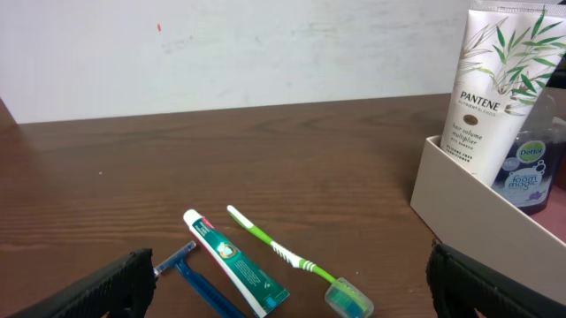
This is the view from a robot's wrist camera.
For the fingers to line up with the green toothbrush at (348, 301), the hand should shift 5.4 cm to the right.
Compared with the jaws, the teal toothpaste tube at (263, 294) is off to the left.
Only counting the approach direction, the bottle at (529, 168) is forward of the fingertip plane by 15.8 cm.
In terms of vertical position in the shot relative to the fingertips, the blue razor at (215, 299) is further down.
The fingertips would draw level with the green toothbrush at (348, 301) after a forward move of 8.9 cm.
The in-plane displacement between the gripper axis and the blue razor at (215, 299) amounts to 6.0 cm to the left and 15.0 cm down.
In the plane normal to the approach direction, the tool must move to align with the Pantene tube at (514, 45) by 15.9 cm to the right and 5.7 cm up.
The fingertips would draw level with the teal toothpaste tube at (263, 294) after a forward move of 10.1 cm.
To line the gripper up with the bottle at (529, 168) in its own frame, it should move 22.2 cm to the right and 4.8 cm down.
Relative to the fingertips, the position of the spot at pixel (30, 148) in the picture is higher.
